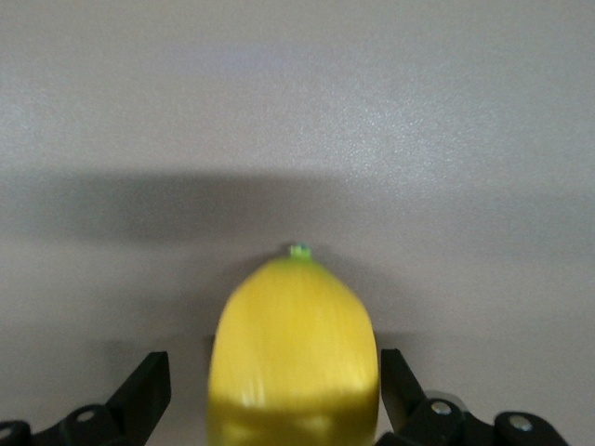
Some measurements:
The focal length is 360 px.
Q1. What distance is the lemon at (293, 358) from the camera at, in millimeters?
A1. Around 113 mm

Q2. Distance, the point at (324, 255) to the lemon at (293, 358), in millimeters?
A2. Around 52 mm

Q3. distance camera the point at (104, 308)
(in millimeters)
A3. Around 157 mm

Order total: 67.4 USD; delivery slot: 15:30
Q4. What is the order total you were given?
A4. 67.4 USD

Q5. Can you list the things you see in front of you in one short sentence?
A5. I see a yellow fruit-like object with a green tip, a plain grey surface and my black gripper fingers.

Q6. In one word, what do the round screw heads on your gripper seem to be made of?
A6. Metal

Q7. how far apart the point at (25, 150) and the point at (104, 308)
(in millimeters)
A7. Around 74 mm

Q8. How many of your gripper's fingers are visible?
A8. Two of my gripper's fingers are visible.

